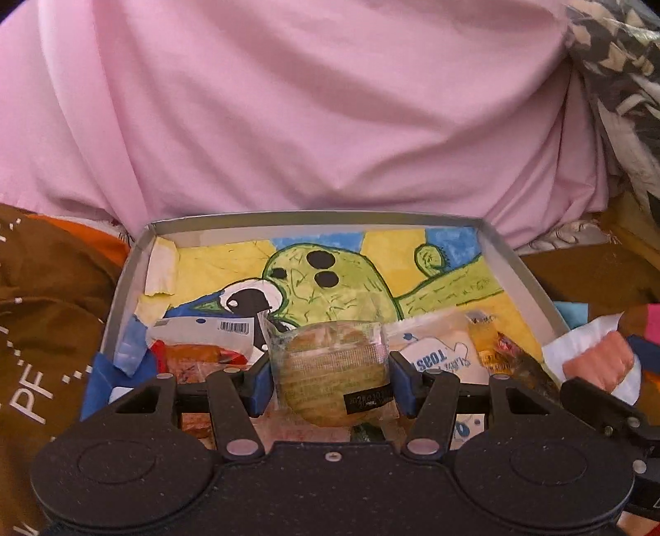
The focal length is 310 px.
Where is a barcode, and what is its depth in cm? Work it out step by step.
Pixel: (241, 328)
Edges: (220, 327), (249, 329)
Size in the image = √((249 - 220)² + (329 - 327)²) = 29 px
True size ≈ 2.1 cm
Distance from the camera = focal length · true size / size in the image = 310 · 2.1 / 29 = 22.4 cm
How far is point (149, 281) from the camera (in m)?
0.22
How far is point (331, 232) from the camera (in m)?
0.29
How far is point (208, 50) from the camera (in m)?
0.19
